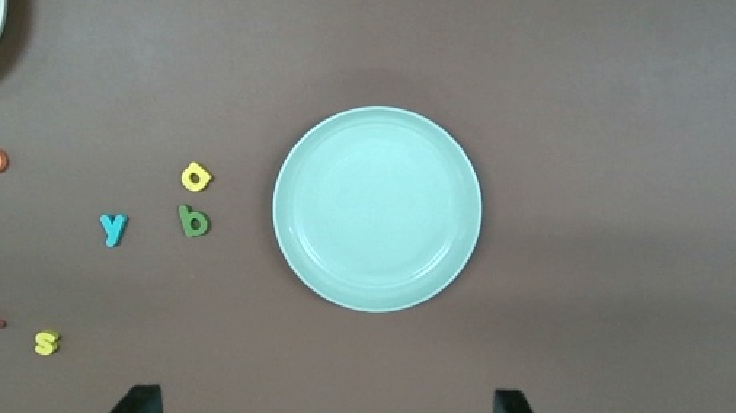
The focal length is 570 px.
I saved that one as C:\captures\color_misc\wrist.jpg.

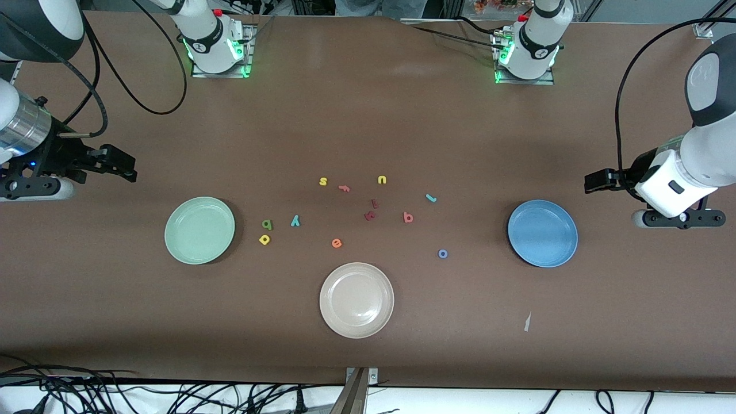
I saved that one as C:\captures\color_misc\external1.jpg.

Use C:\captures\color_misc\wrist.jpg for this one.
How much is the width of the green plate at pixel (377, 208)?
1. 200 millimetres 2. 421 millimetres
1. 200 millimetres
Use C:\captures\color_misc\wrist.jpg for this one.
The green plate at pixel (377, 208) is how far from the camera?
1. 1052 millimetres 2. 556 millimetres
2. 556 millimetres
